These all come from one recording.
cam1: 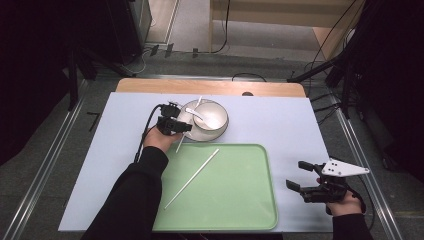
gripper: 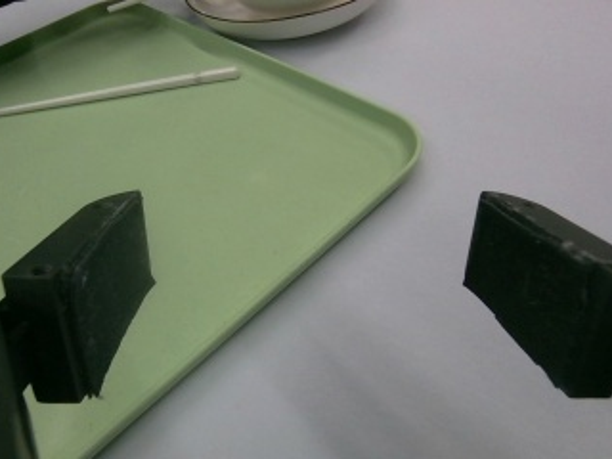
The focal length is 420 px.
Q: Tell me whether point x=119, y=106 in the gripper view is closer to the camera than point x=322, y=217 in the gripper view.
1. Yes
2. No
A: 2. No
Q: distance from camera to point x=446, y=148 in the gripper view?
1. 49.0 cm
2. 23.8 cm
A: 2. 23.8 cm
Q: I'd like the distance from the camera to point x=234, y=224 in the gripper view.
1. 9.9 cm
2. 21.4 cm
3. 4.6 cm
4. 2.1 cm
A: 2. 21.4 cm
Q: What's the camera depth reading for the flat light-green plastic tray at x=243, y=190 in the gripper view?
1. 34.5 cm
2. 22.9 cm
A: 2. 22.9 cm
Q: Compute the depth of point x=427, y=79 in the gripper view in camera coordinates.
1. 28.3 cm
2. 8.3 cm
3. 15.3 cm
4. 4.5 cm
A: 1. 28.3 cm
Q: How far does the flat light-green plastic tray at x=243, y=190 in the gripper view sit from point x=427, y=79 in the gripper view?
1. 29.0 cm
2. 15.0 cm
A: 2. 15.0 cm
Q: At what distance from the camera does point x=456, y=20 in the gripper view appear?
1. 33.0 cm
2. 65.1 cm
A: 1. 33.0 cm
